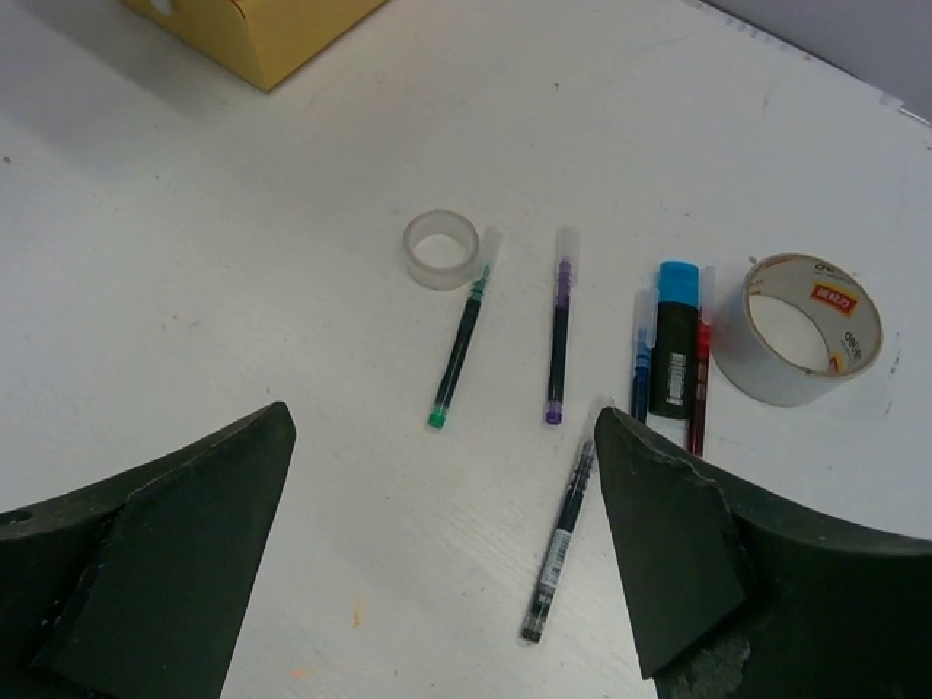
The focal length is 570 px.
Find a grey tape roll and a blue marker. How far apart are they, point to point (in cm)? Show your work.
Grey tape roll: at (804, 283), depth ≈ 36.4 cm
Blue marker: at (645, 306), depth ≈ 37.8 cm
Gap in the image plane ≈ 10.0 cm
Depth gap = 37.8 − 36.4 = 1.4 cm
Distance = √(gap in the image plane² + depth gap²) = √(10.0² + 1.4²) = 10.1 cm
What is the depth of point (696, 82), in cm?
47.0
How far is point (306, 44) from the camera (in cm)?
43.5
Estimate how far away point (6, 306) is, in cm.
35.3
